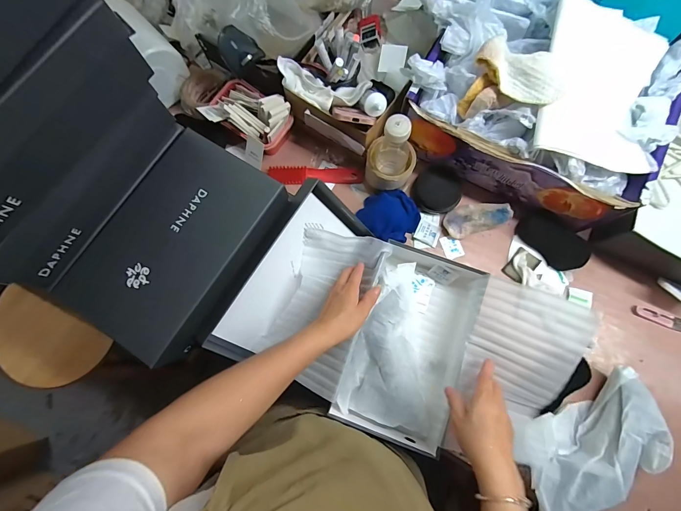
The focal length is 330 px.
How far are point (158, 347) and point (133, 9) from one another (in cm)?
68.8

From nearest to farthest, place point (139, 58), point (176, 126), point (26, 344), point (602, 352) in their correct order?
point (139, 58) → point (176, 126) → point (602, 352) → point (26, 344)

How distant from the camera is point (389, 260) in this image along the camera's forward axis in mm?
571

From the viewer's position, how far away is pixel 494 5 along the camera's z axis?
1.846 feet

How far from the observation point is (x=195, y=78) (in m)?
0.705

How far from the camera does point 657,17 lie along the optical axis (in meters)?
0.510

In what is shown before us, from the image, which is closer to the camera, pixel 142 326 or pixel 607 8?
pixel 142 326

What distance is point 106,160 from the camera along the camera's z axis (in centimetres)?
42.2

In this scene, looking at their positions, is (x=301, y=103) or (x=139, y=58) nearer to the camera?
(x=139, y=58)

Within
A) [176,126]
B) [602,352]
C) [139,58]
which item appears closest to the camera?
[139,58]

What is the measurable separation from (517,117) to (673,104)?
26.3 cm

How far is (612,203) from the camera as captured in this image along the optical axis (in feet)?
1.686

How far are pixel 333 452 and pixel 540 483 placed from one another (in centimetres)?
35.0

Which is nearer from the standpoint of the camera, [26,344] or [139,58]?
[139,58]

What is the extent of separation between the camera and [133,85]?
395 mm

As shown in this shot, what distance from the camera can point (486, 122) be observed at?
55.3 cm

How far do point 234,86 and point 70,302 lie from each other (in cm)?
49.3

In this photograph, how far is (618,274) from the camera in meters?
0.635

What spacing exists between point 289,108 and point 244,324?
1.333 feet

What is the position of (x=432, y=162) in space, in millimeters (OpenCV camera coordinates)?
(177, -179, 640)

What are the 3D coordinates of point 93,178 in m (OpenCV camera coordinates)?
(-0.313, -0.097, 0.418)

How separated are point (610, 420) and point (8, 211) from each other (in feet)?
2.802

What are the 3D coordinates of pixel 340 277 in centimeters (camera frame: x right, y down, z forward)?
(0.0, 3.6, 54.0)
